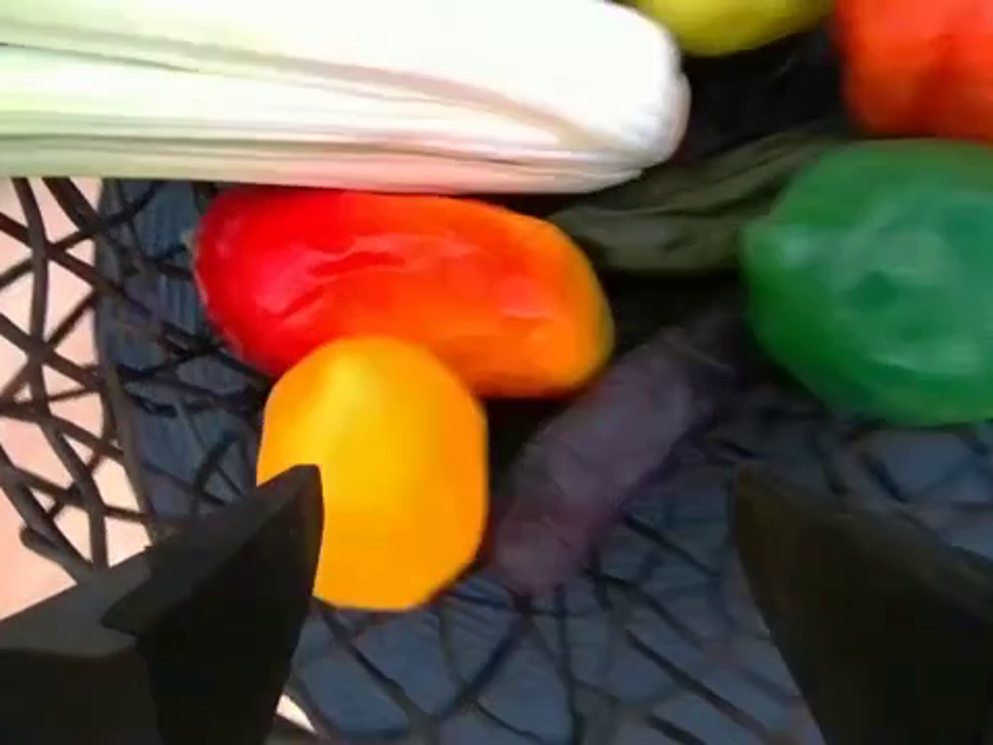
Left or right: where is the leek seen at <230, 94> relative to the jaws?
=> left
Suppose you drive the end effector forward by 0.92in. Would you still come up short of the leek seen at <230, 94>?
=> yep
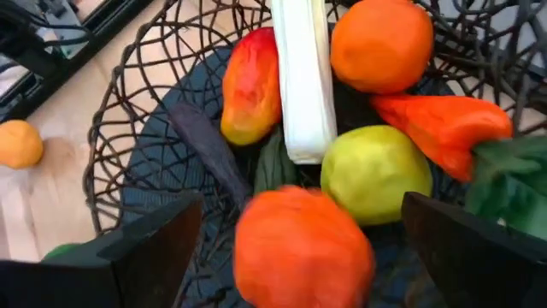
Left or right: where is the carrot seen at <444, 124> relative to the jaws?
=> right
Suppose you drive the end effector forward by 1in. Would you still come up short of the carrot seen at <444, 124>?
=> yep
